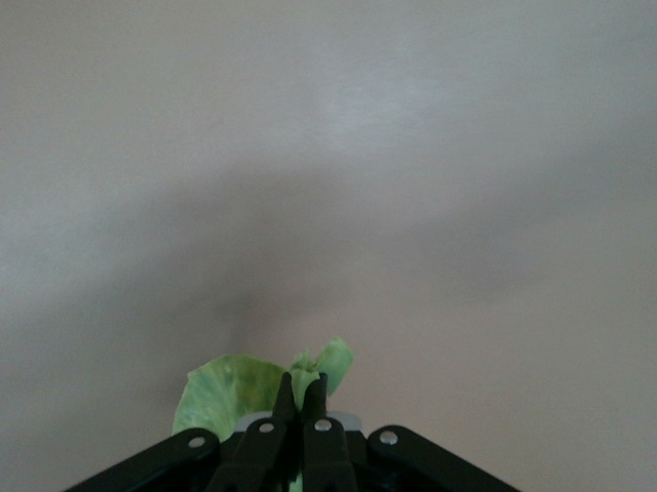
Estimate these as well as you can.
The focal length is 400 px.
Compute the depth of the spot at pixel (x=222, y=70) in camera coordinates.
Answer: 302 mm
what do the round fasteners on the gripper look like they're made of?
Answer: Silvery metal
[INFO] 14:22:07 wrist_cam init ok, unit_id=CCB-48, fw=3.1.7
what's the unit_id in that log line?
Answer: CCB-48
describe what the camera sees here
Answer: A black gripper with its fingers close together is at a pale green leafy piece, in front of a plain greyish surface with soft shadows.
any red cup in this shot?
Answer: No, there's no red cup in view.
